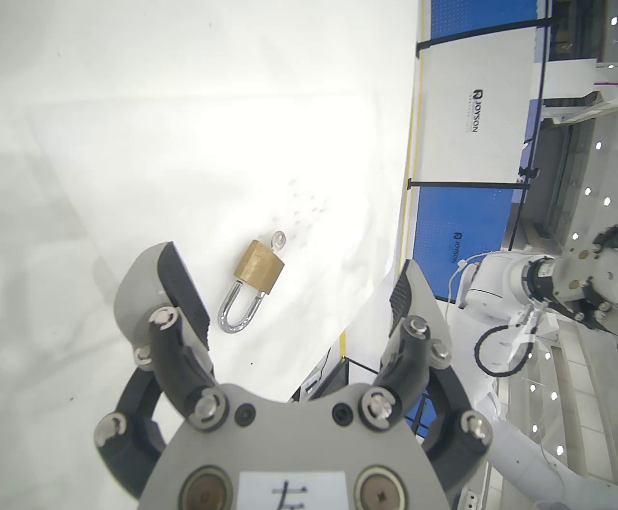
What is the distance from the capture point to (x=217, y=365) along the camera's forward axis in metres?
0.196

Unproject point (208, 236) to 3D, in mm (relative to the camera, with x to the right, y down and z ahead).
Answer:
(-64, -13, 161)

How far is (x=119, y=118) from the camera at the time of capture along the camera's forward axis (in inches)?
4.21

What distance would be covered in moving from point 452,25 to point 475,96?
2.432 ft

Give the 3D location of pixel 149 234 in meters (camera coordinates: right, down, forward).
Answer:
(-0.087, -0.012, 0.130)

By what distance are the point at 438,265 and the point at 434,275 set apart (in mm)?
161

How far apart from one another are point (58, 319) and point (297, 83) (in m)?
0.234

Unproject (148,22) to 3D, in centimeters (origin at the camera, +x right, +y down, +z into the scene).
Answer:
(-7.7, -11.7, 10.5)

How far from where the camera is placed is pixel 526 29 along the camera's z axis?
172.6 centimetres

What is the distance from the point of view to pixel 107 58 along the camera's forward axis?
97mm

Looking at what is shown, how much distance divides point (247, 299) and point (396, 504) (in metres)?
0.170

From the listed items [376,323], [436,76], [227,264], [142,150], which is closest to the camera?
[142,150]

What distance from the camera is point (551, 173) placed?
194.09 inches

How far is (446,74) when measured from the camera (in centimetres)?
230.9

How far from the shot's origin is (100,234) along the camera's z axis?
0.112 m

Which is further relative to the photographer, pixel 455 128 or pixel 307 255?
pixel 455 128

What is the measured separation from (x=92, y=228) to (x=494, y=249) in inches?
133.35

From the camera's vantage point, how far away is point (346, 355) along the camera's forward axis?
249.2cm

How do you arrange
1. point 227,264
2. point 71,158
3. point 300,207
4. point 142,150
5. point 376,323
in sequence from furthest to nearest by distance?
1. point 376,323
2. point 300,207
3. point 227,264
4. point 142,150
5. point 71,158

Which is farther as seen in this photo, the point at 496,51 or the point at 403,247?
the point at 403,247

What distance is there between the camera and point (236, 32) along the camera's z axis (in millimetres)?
143

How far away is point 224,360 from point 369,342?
320.9 cm

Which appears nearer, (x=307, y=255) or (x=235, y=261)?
(x=235, y=261)
